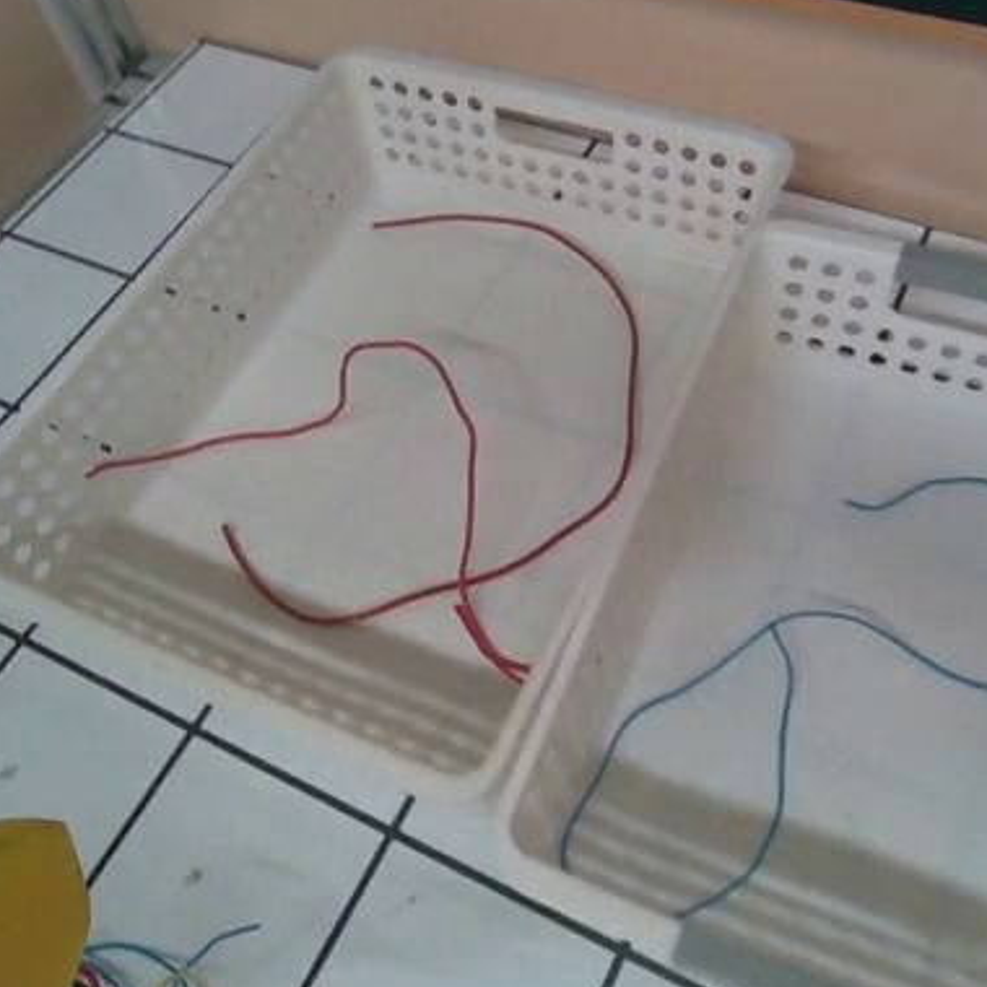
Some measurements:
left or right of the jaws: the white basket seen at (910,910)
right
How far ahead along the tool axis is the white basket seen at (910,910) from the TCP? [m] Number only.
0.196
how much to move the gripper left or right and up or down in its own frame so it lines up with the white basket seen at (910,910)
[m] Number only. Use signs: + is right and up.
0.124, -0.228
